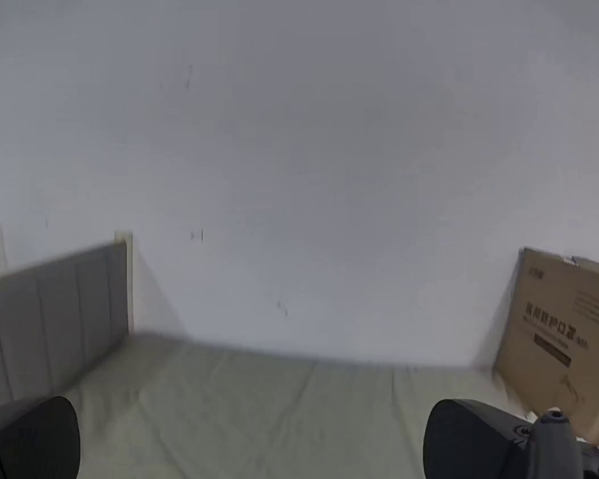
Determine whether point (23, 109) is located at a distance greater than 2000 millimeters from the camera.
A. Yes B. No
B. No
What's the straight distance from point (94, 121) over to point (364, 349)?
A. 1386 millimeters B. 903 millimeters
A. 1386 millimeters
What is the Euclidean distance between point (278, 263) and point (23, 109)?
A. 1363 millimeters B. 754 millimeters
A. 1363 millimeters
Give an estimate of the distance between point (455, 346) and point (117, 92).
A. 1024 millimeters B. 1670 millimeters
B. 1670 millimeters
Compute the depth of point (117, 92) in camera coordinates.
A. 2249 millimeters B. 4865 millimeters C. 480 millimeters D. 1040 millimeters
D. 1040 millimeters
